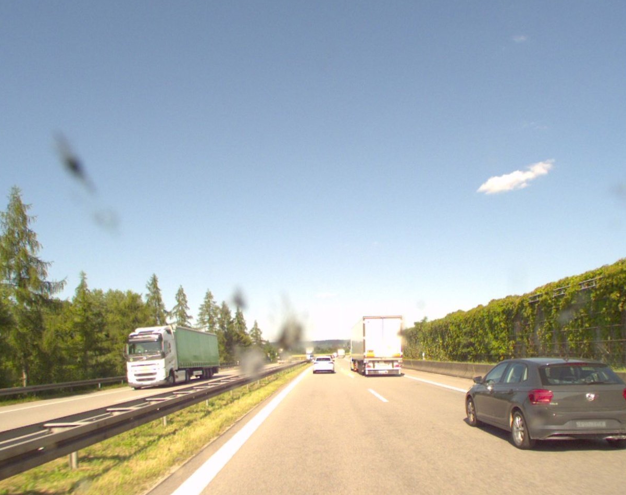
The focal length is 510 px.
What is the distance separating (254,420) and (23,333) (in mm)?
24693

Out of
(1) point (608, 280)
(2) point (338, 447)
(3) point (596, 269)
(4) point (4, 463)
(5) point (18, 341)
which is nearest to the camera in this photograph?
(4) point (4, 463)

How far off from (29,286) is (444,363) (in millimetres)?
27787

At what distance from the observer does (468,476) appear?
18.6 ft

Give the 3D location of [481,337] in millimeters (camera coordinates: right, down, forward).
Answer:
(10753, 5712, 31761)

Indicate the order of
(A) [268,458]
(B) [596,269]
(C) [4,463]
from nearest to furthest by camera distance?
(C) [4,463]
(A) [268,458]
(B) [596,269]

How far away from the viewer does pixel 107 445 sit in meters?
8.05

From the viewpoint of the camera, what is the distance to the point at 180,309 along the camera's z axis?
7117 centimetres

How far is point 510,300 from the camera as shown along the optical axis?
27.0 m

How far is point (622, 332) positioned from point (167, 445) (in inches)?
648

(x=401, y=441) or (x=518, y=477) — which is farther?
(x=401, y=441)

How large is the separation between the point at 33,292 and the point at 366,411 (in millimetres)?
26575

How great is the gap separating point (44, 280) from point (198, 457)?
3062 centimetres

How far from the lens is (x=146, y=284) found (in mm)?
59299

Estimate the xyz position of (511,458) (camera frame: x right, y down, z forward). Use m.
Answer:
(2.83, 2.93, 6.73)

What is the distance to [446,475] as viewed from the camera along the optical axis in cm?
577

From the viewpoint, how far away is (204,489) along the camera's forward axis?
5.38 m

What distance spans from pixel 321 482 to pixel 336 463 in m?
0.96

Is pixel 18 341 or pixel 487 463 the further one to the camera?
pixel 18 341

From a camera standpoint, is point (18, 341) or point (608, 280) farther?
point (18, 341)

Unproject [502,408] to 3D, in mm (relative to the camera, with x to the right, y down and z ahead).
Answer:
(3225, 2692, 8222)

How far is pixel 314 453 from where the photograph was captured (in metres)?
7.33

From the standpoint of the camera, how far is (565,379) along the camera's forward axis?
21.7 ft
